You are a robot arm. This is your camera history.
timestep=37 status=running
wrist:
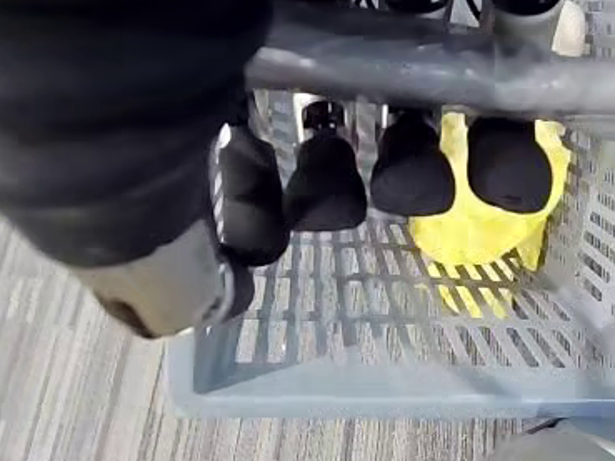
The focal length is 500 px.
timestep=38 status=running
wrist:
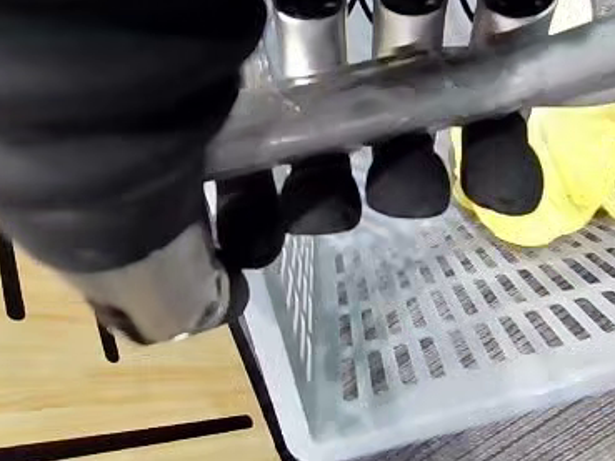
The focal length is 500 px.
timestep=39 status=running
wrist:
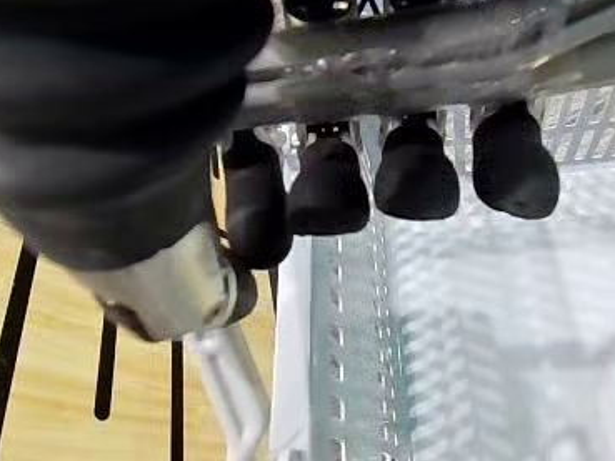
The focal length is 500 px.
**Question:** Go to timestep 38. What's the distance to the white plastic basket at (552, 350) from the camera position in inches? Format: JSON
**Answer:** {"estimate_in": 10.3}

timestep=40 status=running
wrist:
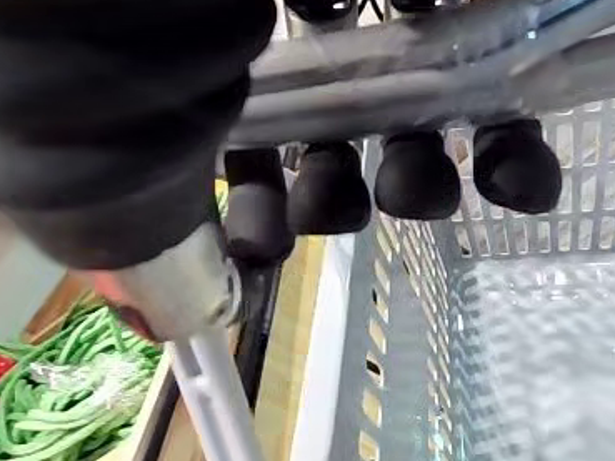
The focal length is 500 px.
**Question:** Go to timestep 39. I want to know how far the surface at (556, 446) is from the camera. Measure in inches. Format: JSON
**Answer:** {"estimate_in": 12.3}

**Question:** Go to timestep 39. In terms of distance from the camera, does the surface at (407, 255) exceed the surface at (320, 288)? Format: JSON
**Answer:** {"estimate": true}

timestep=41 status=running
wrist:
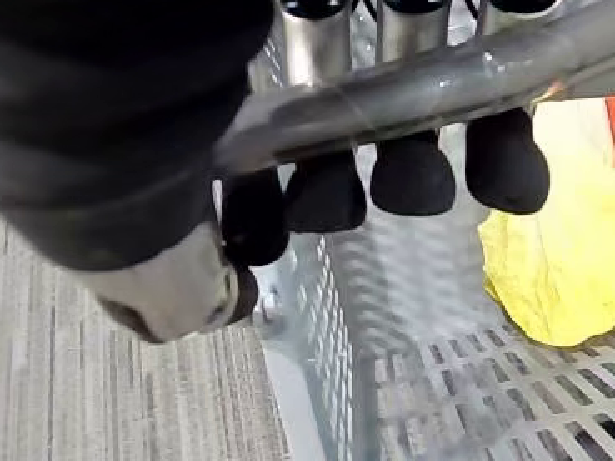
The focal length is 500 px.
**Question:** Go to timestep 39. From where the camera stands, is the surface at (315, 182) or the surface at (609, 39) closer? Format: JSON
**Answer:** {"estimate": "surface at (609, 39)"}

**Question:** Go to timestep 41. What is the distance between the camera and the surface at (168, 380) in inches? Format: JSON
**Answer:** {"estimate_in": 26.0}

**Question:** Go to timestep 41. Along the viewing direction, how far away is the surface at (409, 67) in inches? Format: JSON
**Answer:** {"estimate_in": 3.7}

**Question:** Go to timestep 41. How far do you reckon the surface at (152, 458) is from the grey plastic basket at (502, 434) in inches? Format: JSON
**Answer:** {"estimate_in": 19.5}

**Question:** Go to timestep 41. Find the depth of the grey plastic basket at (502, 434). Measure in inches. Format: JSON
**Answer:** {"estimate_in": 10.4}

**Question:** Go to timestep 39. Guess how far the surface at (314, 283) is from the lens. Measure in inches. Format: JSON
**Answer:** {"estimate_in": 8.7}

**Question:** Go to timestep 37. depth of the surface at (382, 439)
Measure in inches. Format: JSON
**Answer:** {"estimate_in": 27.3}

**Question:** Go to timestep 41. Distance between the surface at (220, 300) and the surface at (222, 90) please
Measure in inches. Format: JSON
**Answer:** {"estimate_in": 1.8}

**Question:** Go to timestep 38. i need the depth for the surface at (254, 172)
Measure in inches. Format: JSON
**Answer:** {"estimate_in": 4.6}

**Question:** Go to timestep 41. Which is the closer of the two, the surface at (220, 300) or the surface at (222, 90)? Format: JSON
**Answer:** {"estimate": "surface at (222, 90)"}

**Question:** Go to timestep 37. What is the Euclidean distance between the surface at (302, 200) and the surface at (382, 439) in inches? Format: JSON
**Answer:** {"estimate_in": 25.2}

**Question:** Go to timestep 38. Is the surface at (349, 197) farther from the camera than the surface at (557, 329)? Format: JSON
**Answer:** {"estimate": false}

